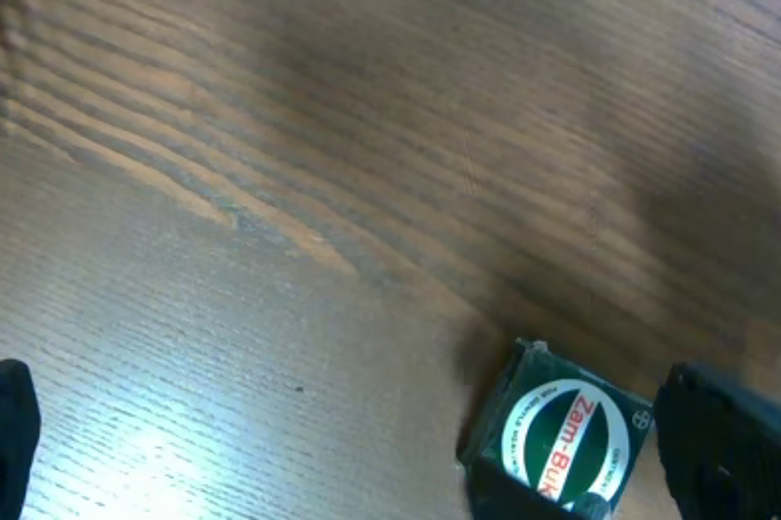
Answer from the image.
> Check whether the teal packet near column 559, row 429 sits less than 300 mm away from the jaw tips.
Yes
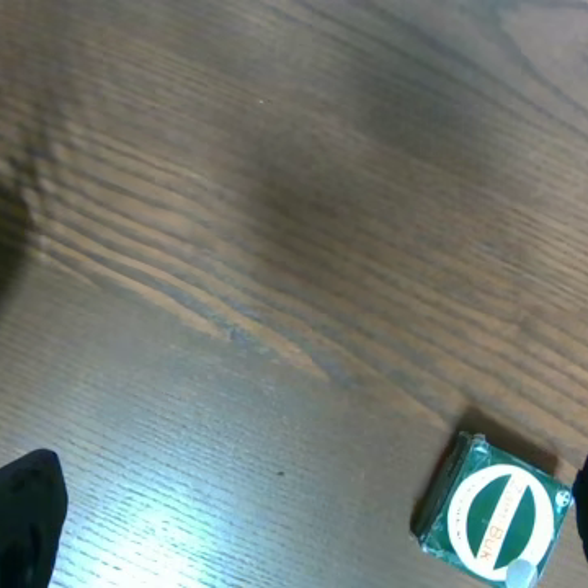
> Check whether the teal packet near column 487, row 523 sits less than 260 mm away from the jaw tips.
Yes
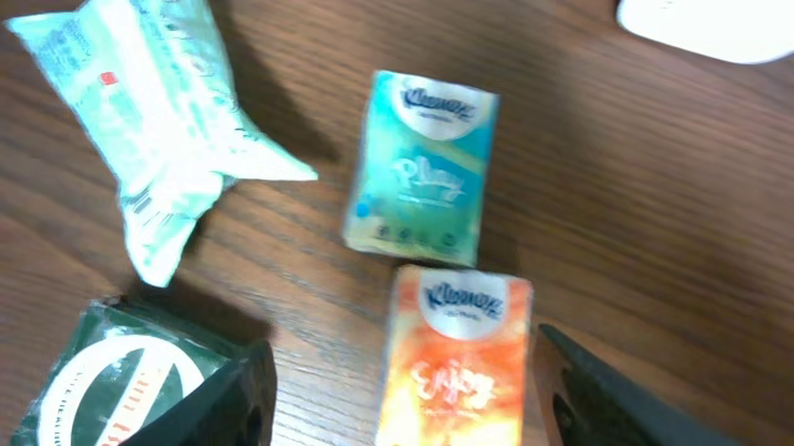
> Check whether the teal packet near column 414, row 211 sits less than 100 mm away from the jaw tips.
Yes
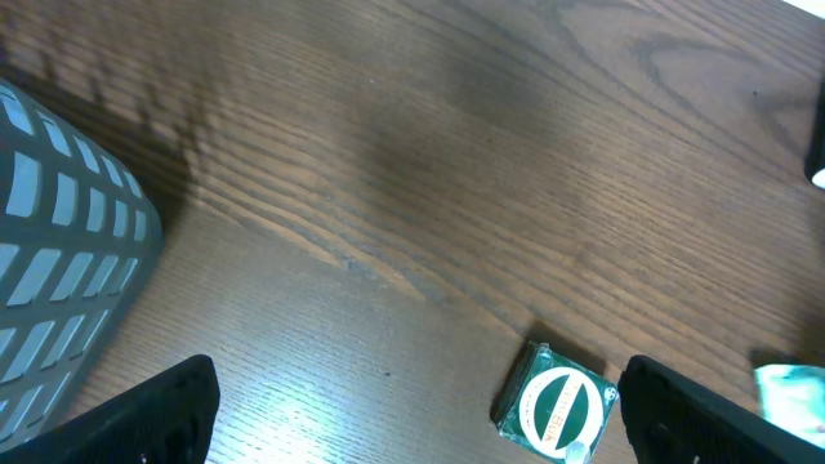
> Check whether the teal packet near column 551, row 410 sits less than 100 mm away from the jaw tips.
No
